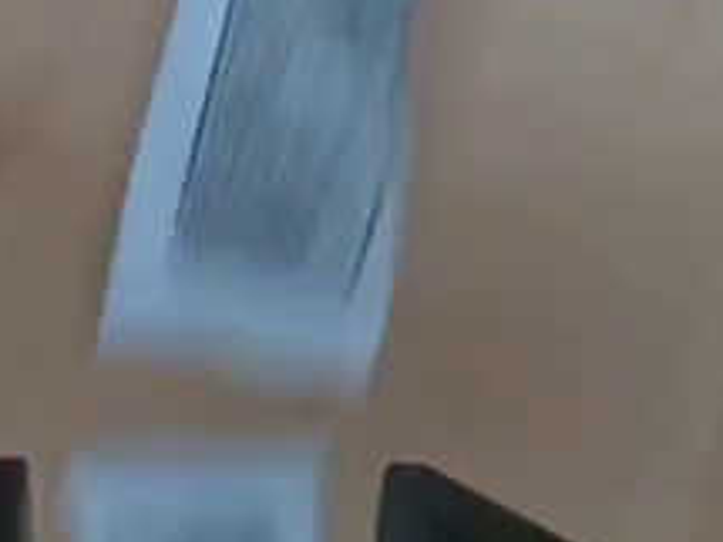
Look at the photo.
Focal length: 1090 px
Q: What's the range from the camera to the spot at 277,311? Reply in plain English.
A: From the viewpoint of this photo, the spot at 277,311 is 0.133 m away.
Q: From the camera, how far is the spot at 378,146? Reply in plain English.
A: The estimated depth of the spot at 378,146 from the camera is 0.132 m.
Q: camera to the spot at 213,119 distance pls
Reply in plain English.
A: Relative to the camera, the spot at 213,119 sits at a depth of 0.129 m.
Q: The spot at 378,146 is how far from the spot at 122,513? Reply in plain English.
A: From the spot at 122,513 to the spot at 378,146 it is 0.054 m.
